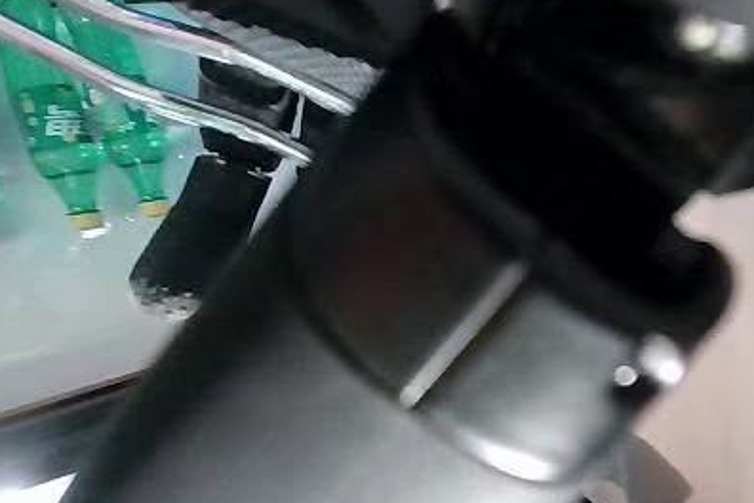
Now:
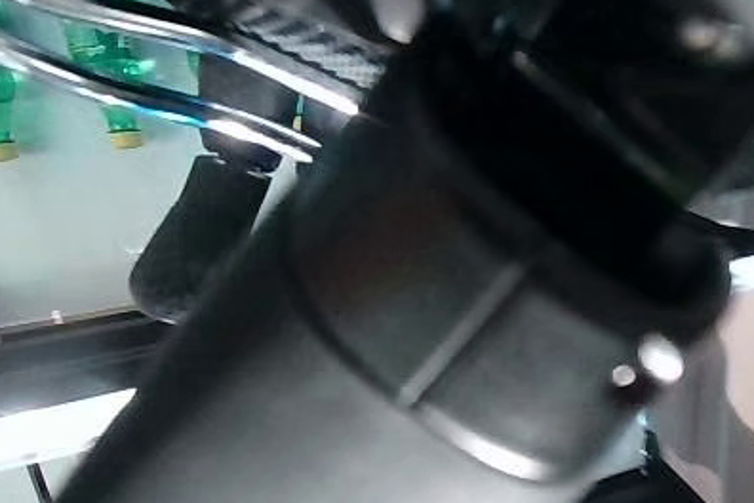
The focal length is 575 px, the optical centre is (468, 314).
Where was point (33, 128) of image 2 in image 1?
out of view
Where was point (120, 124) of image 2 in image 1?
out of view
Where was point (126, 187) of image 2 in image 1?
out of view
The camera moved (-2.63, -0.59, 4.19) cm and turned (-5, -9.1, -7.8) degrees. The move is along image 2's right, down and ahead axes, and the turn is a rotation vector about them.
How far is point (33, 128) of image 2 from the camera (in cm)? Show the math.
Match in image 1: out of view, so can't triangulate
Depth ≈ 55.6 cm
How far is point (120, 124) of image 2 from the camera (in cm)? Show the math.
Match in image 1: out of view, so can't triangulate
Depth ≈ 56.2 cm
